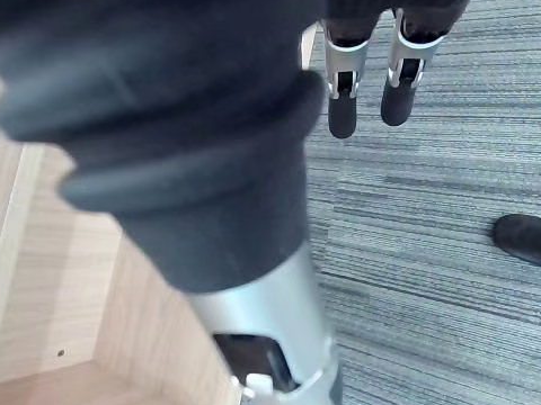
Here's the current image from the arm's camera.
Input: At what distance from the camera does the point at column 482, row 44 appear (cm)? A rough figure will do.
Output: ~56 cm
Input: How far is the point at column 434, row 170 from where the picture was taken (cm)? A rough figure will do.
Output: ~56 cm
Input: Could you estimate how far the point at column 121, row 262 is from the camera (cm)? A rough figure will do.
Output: ~77 cm
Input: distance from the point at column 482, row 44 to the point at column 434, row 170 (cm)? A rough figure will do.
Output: ~23 cm
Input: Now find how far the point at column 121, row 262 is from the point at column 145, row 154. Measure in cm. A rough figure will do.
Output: ~80 cm
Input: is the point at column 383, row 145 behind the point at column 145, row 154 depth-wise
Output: yep
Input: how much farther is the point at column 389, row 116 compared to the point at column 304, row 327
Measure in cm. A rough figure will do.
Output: ~13 cm
